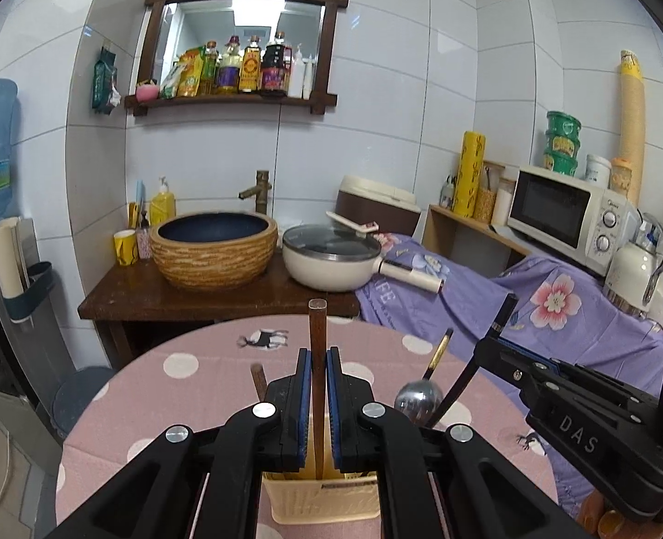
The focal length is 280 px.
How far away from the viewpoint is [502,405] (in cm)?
42.2

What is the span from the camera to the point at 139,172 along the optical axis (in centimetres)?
83.4

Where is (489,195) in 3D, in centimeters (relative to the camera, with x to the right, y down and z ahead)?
(64.0, -30.5, 99.4)

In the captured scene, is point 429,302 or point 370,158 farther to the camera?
point 370,158

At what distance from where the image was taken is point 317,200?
3.567 ft

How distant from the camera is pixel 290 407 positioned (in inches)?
3.13

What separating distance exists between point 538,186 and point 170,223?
1224 millimetres

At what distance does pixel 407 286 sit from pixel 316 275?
9.92 inches

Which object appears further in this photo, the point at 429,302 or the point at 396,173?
the point at 396,173

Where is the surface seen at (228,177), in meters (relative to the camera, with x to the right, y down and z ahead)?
(-0.375, -0.341, 0.956)

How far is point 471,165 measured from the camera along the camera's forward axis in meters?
1.000

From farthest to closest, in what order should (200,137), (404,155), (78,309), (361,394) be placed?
(404,155) → (200,137) → (78,309) → (361,394)

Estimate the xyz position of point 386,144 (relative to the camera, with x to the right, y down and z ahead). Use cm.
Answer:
(22.8, -51.2, 106.4)

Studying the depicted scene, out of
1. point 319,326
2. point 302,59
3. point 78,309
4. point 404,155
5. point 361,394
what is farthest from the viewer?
point 404,155

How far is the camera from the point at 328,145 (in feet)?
3.315

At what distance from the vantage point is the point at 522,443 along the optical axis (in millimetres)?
335

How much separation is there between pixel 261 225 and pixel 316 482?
783mm

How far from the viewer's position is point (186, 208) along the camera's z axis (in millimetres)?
951

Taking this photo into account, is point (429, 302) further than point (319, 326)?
Yes

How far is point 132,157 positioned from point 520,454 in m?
1.373

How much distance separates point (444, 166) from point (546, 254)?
639 mm

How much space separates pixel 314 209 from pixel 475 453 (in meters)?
1.087

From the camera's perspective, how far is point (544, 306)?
61.6cm
